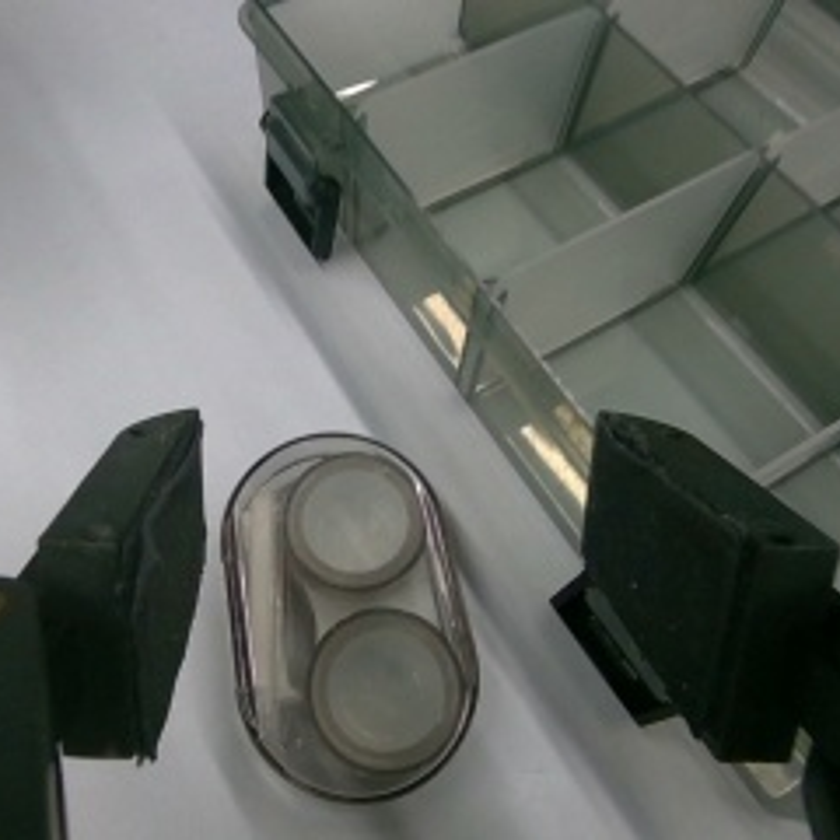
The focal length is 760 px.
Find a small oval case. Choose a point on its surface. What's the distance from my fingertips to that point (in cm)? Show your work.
Where the fingertips would meet: pixel (391, 463), depth: about 11.2 cm
Small oval case: pixel (348, 614), depth: about 13.1 cm
Ahead = object depth - fingertip depth = 13.1 - 11.2 = 1.9 cm
Right of the fingertips: about -0.6 cm
Down from the fingertips: about 2.7 cm
Total distance = sqrt(ahead^2 + right^2 + down^2) = sqrt(1.9^2 + (-0.6)^2 + 2.7^2) = 3.4 cm
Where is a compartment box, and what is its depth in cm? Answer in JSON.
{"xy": [712, 225], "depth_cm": 15.8}
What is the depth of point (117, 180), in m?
0.198
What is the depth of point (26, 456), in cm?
16.4
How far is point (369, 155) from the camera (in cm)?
14.8
